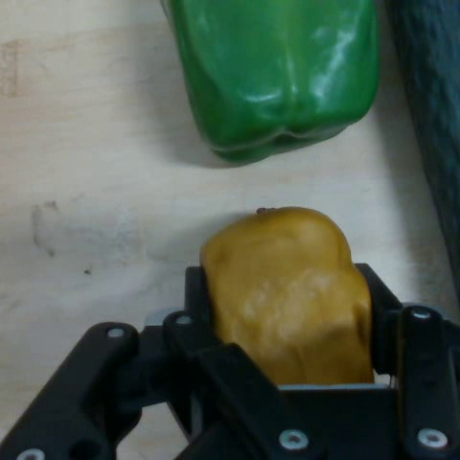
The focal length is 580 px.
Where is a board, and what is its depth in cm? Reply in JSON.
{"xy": [49, 191], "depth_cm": 23.0}
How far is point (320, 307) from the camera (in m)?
0.16
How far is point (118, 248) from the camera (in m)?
0.23
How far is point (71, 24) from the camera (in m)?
0.24
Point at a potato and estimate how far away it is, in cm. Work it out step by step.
Location: (289, 287)
Edges: (212, 300), (369, 293)
Apparent span = sqrt((369 - 212)**2 + (300 - 293)**2) = 157 px
Real span ~ 4.4 cm
Distance from the camera = focal length * real span / apparent span = 580 * 4.4 / 157 = 16.3 cm
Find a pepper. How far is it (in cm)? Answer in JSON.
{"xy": [280, 68], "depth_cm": 16.2}
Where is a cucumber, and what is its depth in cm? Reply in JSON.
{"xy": [452, 143], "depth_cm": 18.9}
